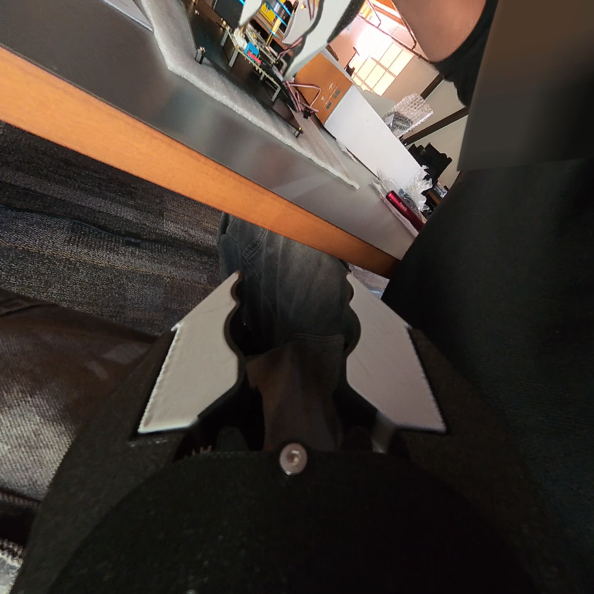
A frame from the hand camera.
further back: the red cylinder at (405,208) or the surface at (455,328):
the red cylinder at (405,208)
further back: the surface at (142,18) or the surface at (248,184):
the surface at (142,18)
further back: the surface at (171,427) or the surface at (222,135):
the surface at (222,135)
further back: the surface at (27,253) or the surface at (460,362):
the surface at (27,253)
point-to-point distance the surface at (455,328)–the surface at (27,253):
99.2 cm
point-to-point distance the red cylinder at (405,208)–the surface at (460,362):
43.9 cm
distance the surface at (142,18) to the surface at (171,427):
31.1 cm
